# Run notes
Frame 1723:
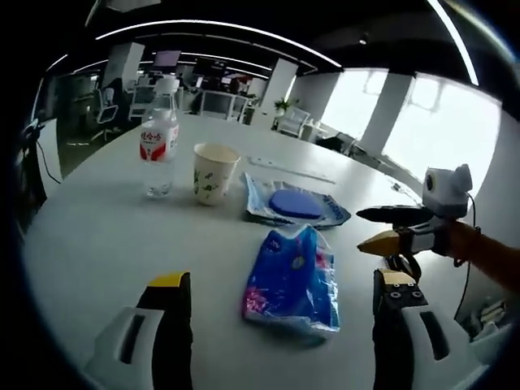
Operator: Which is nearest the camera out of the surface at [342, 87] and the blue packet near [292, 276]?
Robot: the blue packet near [292, 276]
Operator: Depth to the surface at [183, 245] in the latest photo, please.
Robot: about 0.18 metres
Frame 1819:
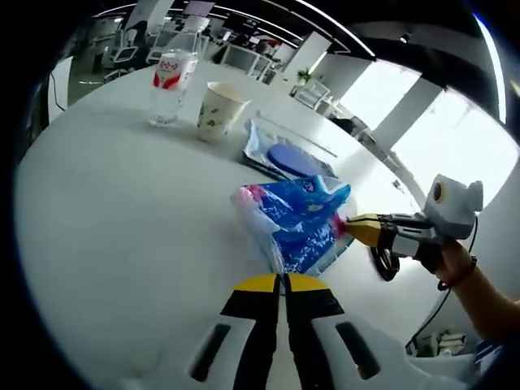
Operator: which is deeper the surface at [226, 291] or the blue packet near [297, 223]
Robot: the blue packet near [297, 223]
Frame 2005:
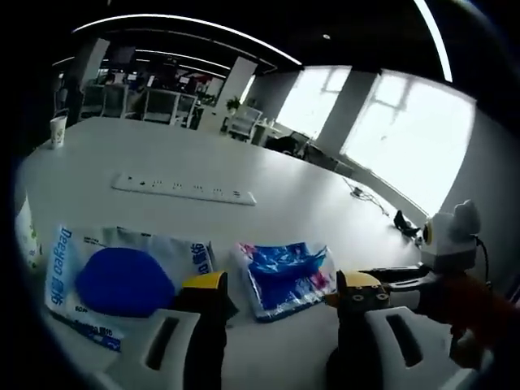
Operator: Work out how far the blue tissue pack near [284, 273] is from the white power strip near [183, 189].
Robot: about 0.24 metres
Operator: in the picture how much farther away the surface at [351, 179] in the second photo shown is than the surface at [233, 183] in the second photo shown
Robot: about 0.26 metres
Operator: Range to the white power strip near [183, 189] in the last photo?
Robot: about 0.29 metres
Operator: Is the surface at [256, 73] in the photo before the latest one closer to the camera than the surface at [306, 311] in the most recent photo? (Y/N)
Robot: N
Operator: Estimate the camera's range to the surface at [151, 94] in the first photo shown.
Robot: about 1.53 metres
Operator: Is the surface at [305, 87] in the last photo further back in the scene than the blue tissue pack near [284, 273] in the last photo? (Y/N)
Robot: Y
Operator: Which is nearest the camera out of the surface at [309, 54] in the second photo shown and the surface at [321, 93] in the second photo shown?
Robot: the surface at [321, 93] in the second photo shown
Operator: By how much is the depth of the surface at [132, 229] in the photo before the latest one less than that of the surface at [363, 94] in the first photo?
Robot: 2.75 metres
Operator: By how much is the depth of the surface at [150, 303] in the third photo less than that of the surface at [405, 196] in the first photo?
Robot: 0.86 metres
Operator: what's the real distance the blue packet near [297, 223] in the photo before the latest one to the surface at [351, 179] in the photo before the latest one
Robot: about 0.37 metres
